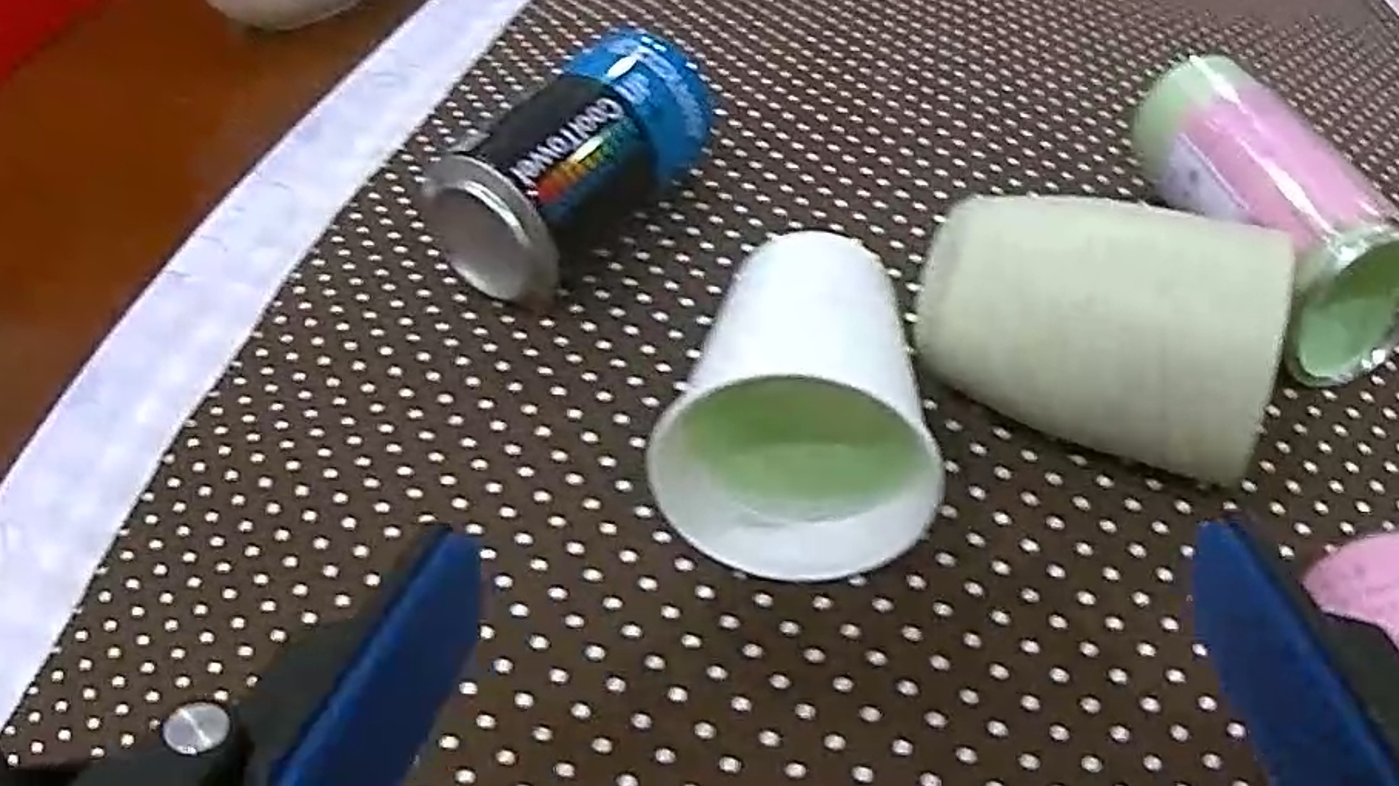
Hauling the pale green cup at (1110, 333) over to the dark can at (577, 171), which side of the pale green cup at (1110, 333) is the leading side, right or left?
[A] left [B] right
A
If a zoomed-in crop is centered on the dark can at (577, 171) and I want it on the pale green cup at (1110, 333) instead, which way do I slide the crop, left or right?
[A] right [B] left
A
